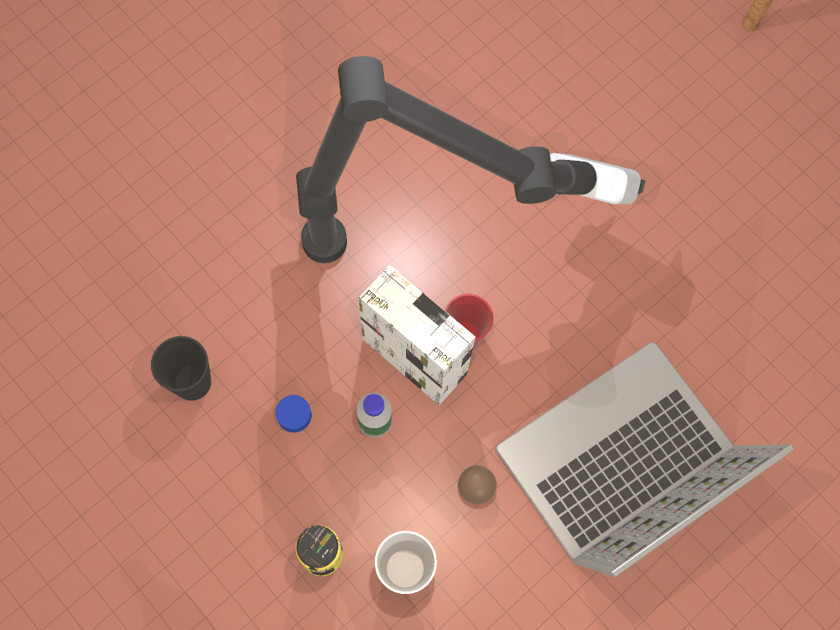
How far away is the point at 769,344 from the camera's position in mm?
1757

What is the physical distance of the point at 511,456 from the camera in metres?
1.68

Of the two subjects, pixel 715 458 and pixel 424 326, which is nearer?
pixel 424 326

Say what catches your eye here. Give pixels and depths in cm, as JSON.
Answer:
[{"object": "cup", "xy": [472, 315], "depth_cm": 172.7}, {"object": "jar", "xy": [319, 550], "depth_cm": 152.8}]

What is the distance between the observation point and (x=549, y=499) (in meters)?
1.66

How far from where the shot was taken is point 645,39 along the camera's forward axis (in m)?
1.92

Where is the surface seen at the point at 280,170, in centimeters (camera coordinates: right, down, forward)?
(-22.7, -23.5, 183.0)

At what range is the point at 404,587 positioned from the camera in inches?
63.94

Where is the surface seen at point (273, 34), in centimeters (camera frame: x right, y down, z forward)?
(-24.7, -47.4, 190.7)

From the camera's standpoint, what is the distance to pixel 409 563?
1.64m

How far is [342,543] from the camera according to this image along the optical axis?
165.0cm

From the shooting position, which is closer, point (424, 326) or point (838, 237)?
point (424, 326)

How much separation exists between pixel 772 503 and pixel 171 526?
88.9cm

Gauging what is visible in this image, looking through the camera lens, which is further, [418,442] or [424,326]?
[418,442]

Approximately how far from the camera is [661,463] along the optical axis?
1683mm

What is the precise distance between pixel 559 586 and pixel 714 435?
327 mm

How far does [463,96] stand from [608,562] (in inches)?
31.74

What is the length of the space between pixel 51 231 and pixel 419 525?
74.3 centimetres
